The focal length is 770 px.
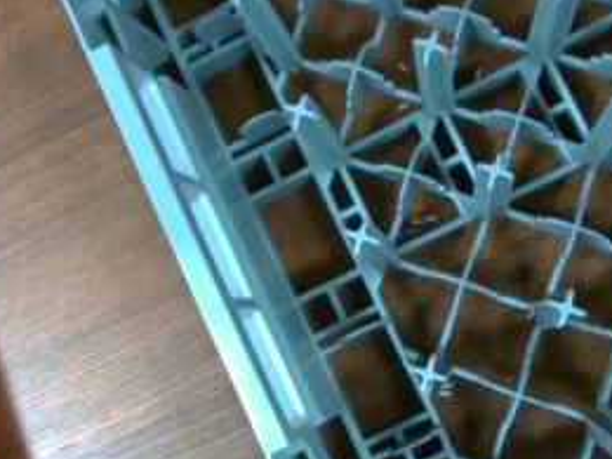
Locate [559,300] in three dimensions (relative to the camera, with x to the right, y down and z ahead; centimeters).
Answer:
(9.1, 2.5, 26.5)

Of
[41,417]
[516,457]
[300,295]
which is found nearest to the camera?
[516,457]

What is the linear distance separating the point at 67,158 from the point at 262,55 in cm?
11.7

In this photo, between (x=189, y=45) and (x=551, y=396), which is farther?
(x=189, y=45)

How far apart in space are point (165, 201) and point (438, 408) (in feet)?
0.499

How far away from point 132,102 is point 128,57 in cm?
3.5

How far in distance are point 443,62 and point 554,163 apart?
0.091 metres

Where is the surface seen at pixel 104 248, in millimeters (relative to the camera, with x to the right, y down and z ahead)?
(-99, 10, 391)

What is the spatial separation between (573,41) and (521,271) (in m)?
0.105

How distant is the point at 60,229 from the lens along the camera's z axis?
15.64 inches

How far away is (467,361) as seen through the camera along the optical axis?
33.5 cm

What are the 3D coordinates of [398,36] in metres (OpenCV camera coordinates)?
(0.044, -0.089, 0.356)

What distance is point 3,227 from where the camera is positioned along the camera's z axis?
1.327ft

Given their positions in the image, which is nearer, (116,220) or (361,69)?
(361,69)

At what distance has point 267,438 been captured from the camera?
10.12 inches

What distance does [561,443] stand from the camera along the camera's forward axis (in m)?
0.323

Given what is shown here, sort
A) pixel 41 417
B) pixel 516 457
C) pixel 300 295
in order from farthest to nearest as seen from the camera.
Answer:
pixel 41 417 → pixel 300 295 → pixel 516 457

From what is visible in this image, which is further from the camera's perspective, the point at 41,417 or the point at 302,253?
the point at 41,417

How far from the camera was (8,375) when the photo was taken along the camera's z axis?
39.5cm

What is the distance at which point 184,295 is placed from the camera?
1.243ft

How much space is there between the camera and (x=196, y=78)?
1.231 feet

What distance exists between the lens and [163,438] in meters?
0.373

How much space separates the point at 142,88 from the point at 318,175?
0.296 feet
